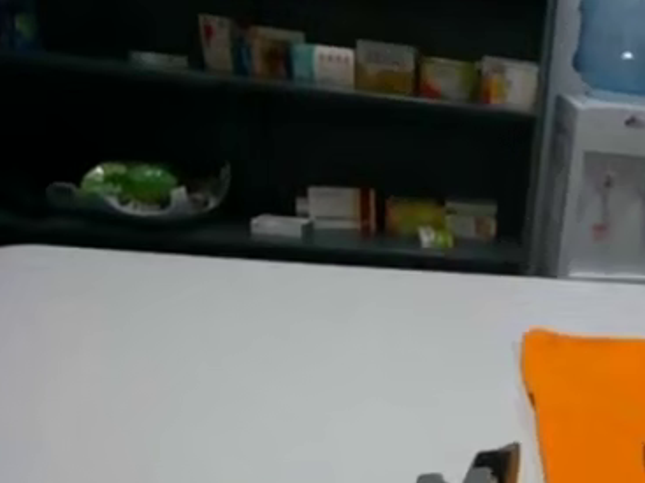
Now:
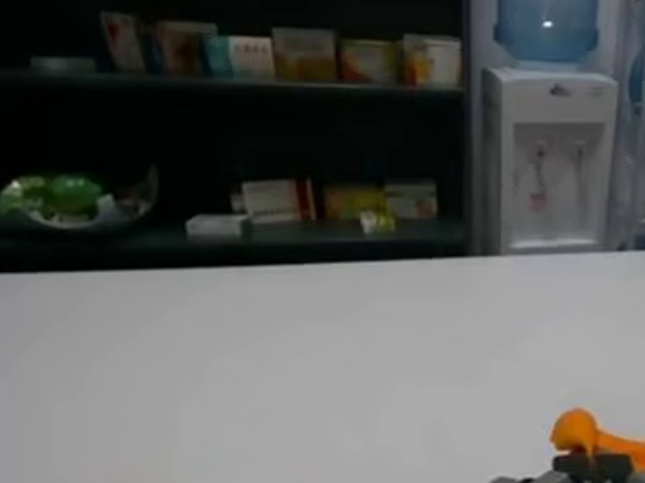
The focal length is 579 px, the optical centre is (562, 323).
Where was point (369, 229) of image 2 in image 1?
[427, 244]
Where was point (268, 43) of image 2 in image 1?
[351, 54]
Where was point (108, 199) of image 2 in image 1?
[181, 191]
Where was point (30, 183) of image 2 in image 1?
[112, 170]
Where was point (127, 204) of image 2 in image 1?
[198, 198]
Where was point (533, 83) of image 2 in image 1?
[608, 113]
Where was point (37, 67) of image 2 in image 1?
[135, 60]
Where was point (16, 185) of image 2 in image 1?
[99, 170]
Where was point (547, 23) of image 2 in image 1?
[627, 55]
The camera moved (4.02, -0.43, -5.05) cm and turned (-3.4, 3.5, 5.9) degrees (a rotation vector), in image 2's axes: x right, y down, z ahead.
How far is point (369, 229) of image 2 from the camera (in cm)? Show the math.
In image 1: (427, 244)
Lens distortion: small
Corrected for the turn = (427, 244) rotated by (3.4, -3.5, -5.9) degrees = (378, 224)
Disparity in x = 378 - 369 = 9 px, too small to triangulate
Depth ~ 153.4 cm
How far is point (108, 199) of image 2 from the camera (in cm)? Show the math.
In image 1: (181, 191)
Lens distortion: too large to triangulate
Depth ~ 133.8 cm
